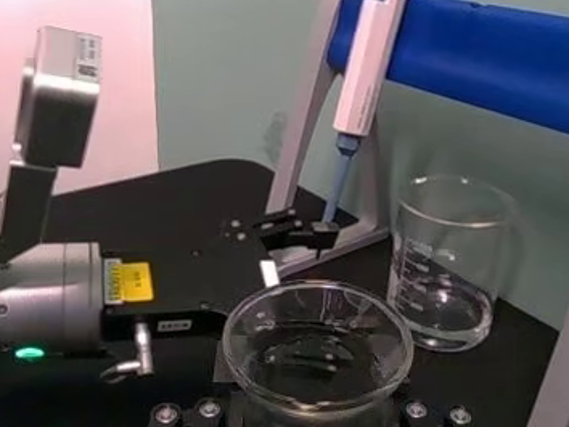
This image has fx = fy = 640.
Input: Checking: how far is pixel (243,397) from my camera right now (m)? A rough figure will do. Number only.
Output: 0.14
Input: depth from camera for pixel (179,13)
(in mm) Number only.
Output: 925
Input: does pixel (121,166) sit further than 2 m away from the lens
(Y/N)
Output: N.
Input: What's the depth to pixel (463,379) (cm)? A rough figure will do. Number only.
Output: 48
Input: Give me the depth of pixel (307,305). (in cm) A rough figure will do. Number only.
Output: 16
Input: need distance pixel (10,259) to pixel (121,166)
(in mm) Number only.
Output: 800
